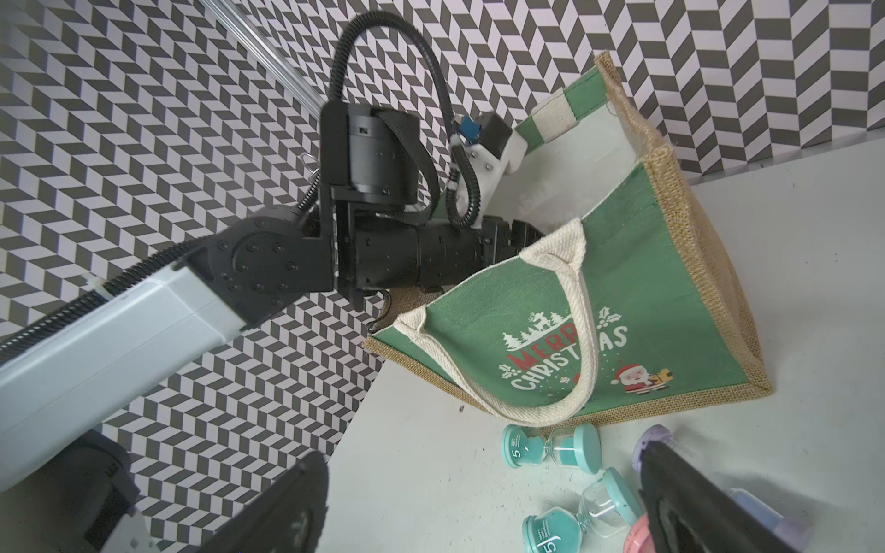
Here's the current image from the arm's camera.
How far past the fingertips, in the pointing direction, is the canvas bag at pixel <622, 335>? Report lengths in inches. Answer: 5.6 inches.
Does the canvas bag at pixel <622, 335> appear on the left or right relative to the tool tip? Answer: Right.
